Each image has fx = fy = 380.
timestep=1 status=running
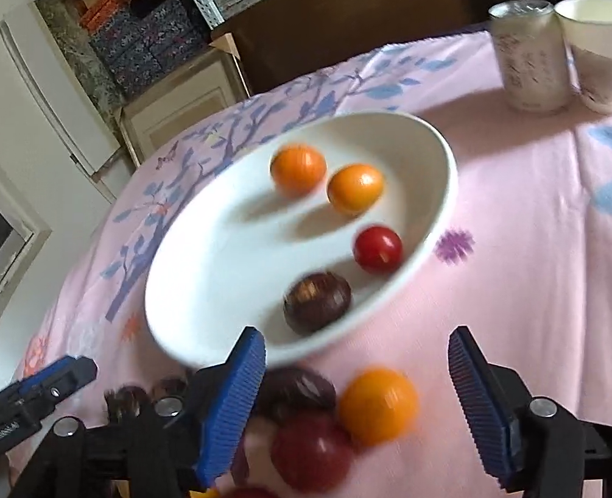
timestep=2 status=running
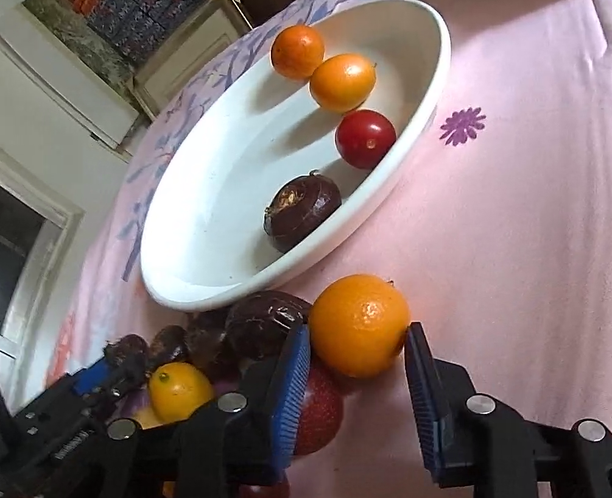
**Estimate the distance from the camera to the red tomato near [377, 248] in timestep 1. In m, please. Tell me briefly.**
About 0.203m from the camera.

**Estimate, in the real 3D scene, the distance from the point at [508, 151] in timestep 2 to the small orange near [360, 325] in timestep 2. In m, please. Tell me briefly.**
Around 0.098m, point to point.

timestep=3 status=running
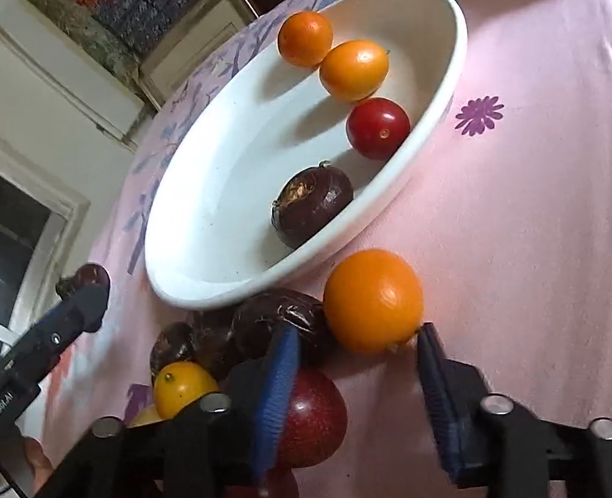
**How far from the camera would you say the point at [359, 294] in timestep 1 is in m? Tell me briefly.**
0.218m or so.

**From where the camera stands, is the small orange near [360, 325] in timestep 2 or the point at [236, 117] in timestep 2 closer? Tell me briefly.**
The small orange near [360, 325] in timestep 2, it seems.

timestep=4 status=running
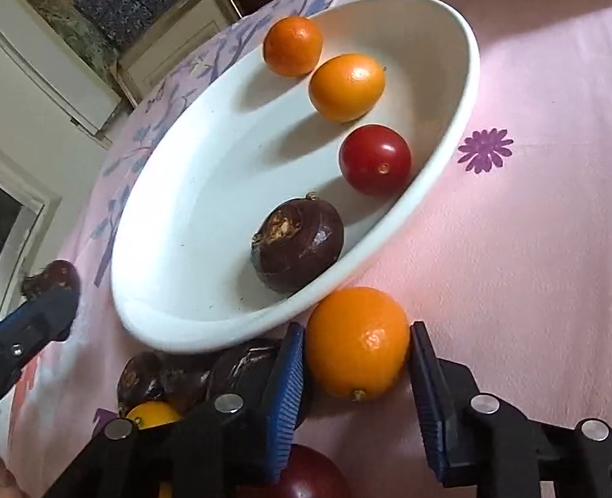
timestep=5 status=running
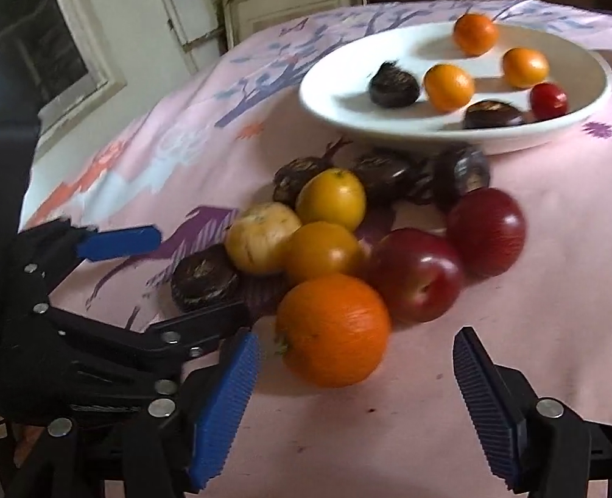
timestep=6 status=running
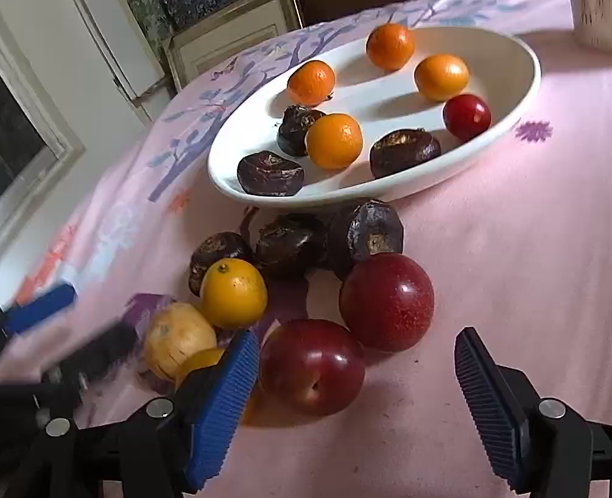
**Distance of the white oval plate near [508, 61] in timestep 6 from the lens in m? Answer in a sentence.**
The camera is 0.222m from the white oval plate near [508, 61] in timestep 6.

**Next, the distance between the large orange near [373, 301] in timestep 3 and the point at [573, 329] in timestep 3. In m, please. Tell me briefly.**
Estimated: 0.064m.

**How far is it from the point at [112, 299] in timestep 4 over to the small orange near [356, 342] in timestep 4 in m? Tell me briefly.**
Close to 0.267m.

